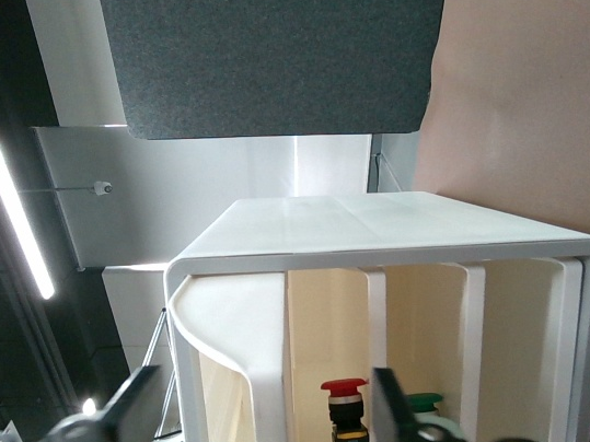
Q: Would you say the red-capped button at (344, 393) lies more than 0.8 m from where the camera is? Return a boolean.
A: False
Q: Looking at this photo, what's the depth of the spot at pixel (532, 260)?
A: 0.29 m.
Q: If you measured straight from the red-capped button at (344, 393) to the spot at pixel (120, 432) with a ruler, what would you get?
A: 0.26 m.
Q: How far is the spot at pixel (100, 437) from me, looking through this camera?
A: 0.11 m.
Q: What distance separates the spot at pixel (295, 264) from the camera?
A: 0.27 m.
